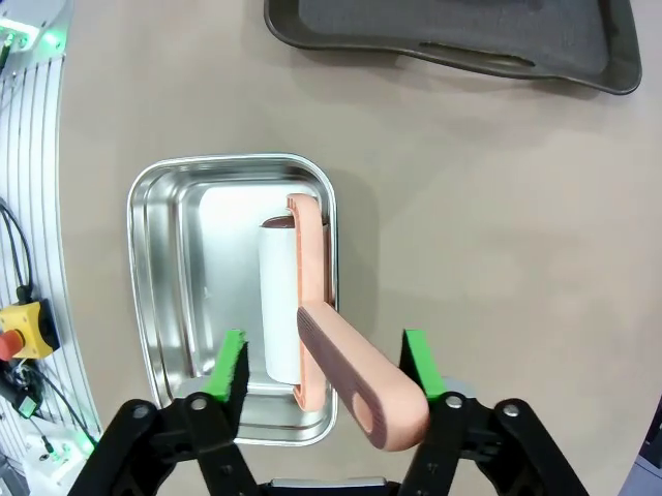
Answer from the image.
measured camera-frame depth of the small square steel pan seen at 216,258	264mm
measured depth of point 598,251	247mm
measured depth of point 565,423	275mm
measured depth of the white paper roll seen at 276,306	219mm
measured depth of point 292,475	297mm
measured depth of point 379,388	107mm
